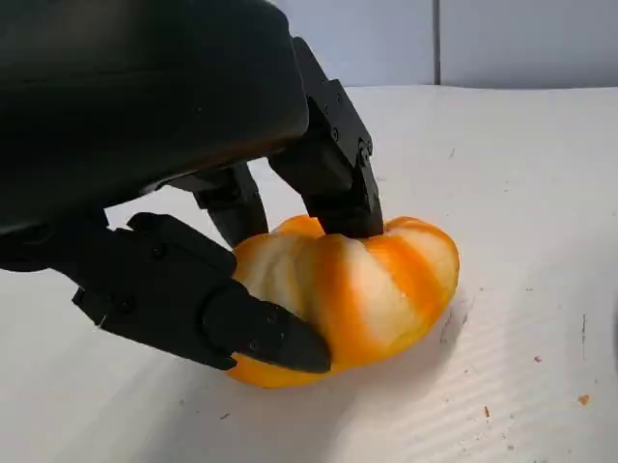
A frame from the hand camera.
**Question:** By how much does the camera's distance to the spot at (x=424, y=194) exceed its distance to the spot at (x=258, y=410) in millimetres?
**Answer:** The spot at (x=424, y=194) sits 112 mm further back.

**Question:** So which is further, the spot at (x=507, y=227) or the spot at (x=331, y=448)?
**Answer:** the spot at (x=507, y=227)

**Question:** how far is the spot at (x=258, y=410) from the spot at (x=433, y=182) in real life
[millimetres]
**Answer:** approx 197 mm

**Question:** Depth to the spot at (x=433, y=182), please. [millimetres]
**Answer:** That's 276 mm.

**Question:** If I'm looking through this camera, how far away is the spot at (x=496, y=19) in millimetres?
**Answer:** 367 mm or so.

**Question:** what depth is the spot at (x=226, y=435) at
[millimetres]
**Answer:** Around 148 mm.

